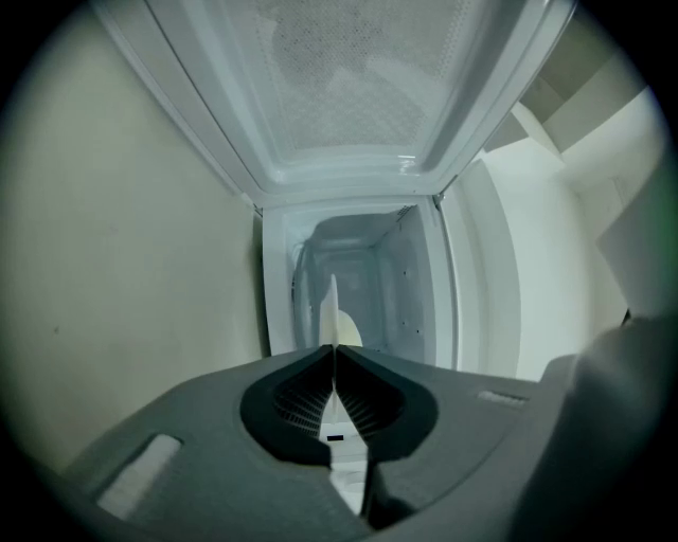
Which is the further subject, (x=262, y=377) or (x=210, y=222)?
(x=210, y=222)

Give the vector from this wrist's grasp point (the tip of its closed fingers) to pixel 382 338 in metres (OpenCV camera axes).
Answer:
(0.120, 0.149, 0.309)

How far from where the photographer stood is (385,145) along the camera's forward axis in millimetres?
118

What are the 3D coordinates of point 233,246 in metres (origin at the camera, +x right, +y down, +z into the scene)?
(-0.114, -0.023, 0.158)

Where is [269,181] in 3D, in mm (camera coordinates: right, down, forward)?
(-65, -81, 135)

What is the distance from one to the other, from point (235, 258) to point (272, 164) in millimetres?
107

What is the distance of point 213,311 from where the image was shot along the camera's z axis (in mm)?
118

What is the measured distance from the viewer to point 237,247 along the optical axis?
165 millimetres

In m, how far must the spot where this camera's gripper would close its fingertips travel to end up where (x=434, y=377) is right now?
0.06

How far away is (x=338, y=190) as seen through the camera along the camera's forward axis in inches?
6.51

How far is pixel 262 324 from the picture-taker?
202 mm

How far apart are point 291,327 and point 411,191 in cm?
22.1

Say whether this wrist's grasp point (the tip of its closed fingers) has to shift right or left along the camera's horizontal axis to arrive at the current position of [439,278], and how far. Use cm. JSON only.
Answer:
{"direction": "right", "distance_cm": 12.0}

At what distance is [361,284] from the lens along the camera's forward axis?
17.51 inches

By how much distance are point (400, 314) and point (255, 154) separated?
1.225ft

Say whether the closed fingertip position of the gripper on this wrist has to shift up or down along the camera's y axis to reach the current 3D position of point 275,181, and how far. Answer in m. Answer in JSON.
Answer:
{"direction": "up", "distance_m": 0.136}

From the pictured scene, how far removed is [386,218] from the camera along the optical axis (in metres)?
0.25

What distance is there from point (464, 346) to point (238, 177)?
0.72 meters

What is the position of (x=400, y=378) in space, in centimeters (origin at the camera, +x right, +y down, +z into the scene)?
(2.9, 5.1, 6.0)

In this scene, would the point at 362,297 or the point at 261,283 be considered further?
the point at 362,297

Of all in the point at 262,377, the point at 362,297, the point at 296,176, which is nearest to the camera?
the point at 262,377

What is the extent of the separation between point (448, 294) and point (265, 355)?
10.13 inches

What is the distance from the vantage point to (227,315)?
0.14 m

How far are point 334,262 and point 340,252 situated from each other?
3.3 centimetres

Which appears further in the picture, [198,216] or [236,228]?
[236,228]

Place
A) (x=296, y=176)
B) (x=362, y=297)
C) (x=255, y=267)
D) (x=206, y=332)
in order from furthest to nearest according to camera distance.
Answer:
(x=362, y=297) > (x=255, y=267) > (x=296, y=176) > (x=206, y=332)

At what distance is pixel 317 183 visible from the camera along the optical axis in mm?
151
